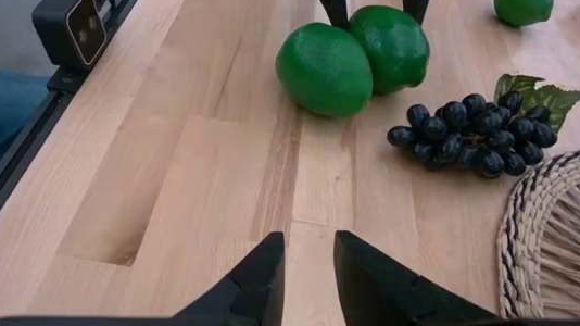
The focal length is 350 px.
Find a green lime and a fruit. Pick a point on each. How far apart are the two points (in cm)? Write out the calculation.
Green lime: at (322, 64), depth ≈ 25.7 cm
Fruit: at (401, 137), depth ≈ 27.3 cm
Difference in the image plane ≈ 8.2 cm
Depth difference = 27.3 − 25.7 = 1.6 cm
Straight-line distance = √(difference in the image plane² + depth difference²) = √(8.2² + 1.6²) = 8.4 cm
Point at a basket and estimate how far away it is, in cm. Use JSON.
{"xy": [558, 238], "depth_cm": 26.5}
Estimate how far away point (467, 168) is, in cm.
29.4
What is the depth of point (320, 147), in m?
0.28
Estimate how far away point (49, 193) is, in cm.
22.7
